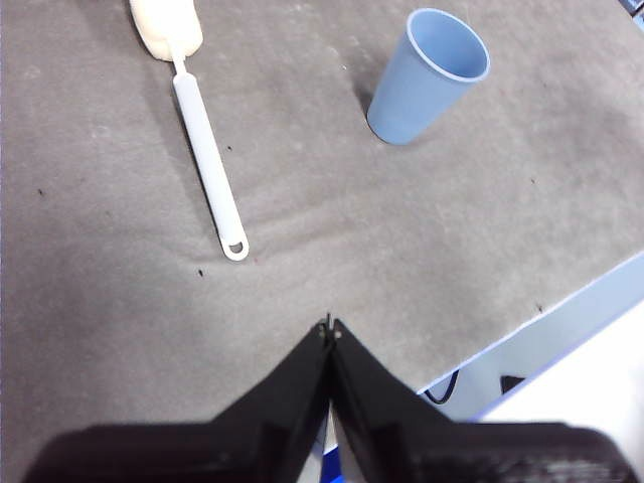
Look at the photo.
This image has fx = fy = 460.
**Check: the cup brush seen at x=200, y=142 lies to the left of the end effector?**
Yep

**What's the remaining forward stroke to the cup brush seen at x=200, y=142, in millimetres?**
The cup brush seen at x=200, y=142: 259 millimetres.

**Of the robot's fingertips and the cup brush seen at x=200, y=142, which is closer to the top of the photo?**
The cup brush seen at x=200, y=142 is closer to the top edge than the robot's fingertips.

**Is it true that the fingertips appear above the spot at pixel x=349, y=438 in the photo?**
Yep.

